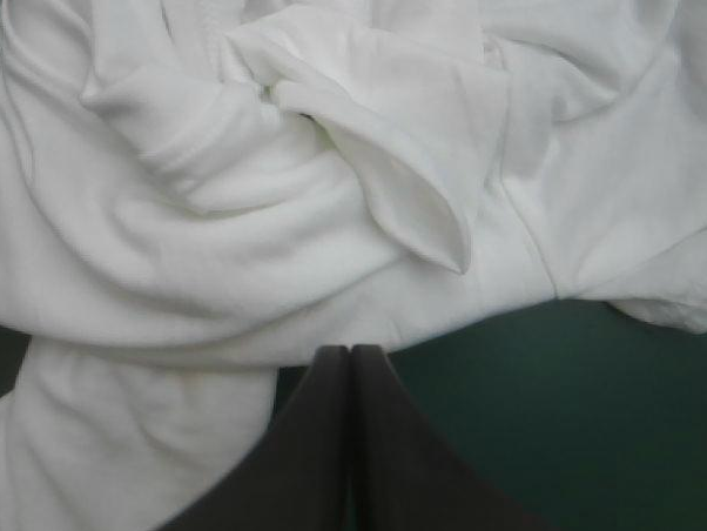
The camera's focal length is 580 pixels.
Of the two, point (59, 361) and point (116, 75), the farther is point (59, 361).
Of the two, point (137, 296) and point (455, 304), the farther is point (455, 304).
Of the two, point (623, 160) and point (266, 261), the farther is point (623, 160).
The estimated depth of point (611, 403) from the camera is 21.1 centimeters.
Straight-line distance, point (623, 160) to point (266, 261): 13.1 centimeters.
